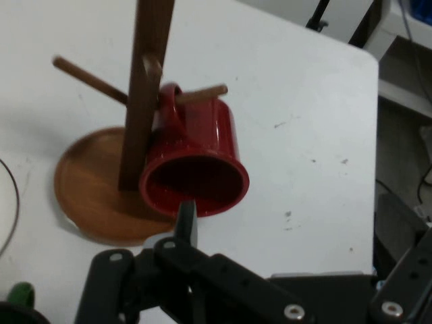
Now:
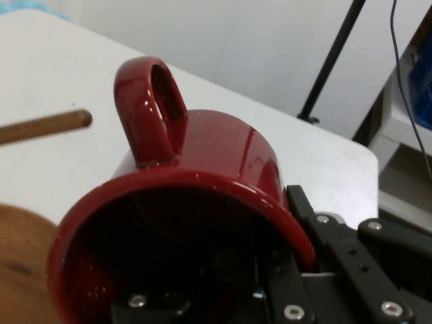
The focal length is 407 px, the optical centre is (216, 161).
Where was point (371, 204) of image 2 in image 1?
[373, 104]
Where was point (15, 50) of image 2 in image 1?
out of view
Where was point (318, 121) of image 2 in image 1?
[327, 25]
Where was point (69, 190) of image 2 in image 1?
hidden
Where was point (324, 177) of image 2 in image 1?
[337, 86]
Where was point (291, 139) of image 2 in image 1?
[310, 54]
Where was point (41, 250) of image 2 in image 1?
hidden
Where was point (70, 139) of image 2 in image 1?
hidden
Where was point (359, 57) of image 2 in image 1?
out of view
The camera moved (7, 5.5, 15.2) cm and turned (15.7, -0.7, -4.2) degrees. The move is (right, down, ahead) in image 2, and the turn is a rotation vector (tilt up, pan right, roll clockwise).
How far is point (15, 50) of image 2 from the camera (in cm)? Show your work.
Match in image 1: out of view, so can't triangulate
Depth ~ 53.8 cm
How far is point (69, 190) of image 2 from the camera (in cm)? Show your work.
Match in image 1: hidden, so can't triangulate
Depth ~ 37.8 cm
